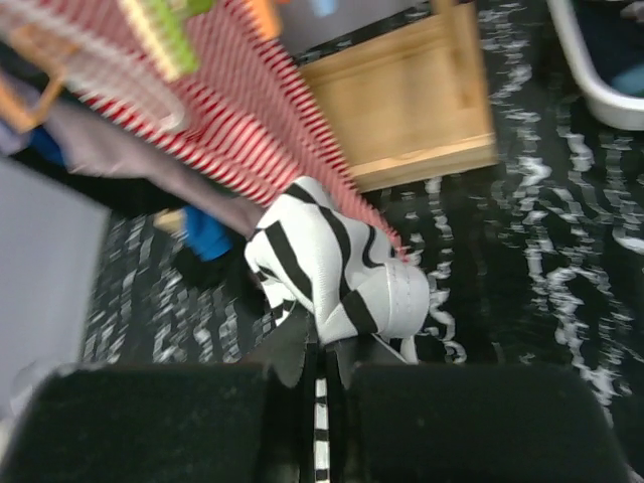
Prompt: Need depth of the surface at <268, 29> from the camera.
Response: 20.9 centimeters

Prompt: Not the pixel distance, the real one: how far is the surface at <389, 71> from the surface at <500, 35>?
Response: 16.7 centimeters

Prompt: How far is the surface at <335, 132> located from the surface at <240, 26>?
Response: 23.3 centimeters

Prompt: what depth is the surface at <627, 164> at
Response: 44.9 centimeters

